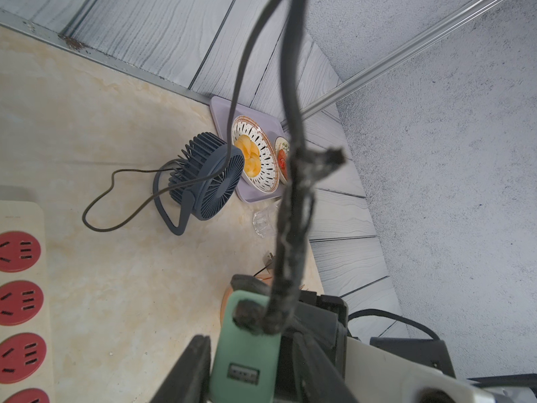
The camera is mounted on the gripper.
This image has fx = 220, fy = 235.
Distance of the cream-white power strip located at <13, 312> from the lens in millimetres?
206
What's the sideways correction so the jaws line up with the cream-white power strip located at <13, 312> in millimetres? Positive means right.
-214
